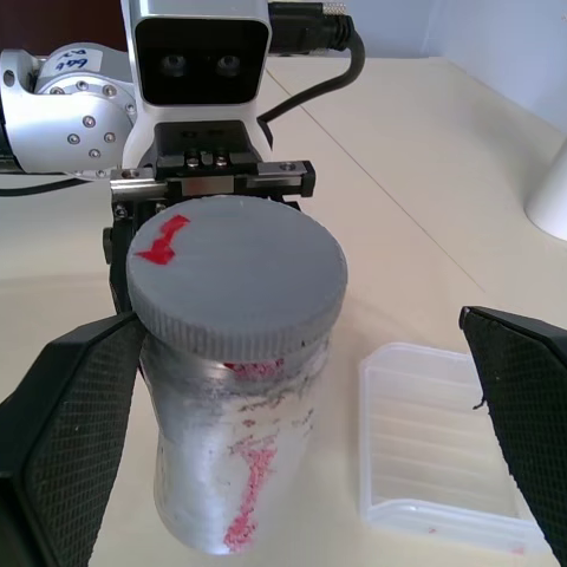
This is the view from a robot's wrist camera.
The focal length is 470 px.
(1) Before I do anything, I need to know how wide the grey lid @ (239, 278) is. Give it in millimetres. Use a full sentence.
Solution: From the image, the width of the grey lid @ (239, 278) is estimated at 46 mm.
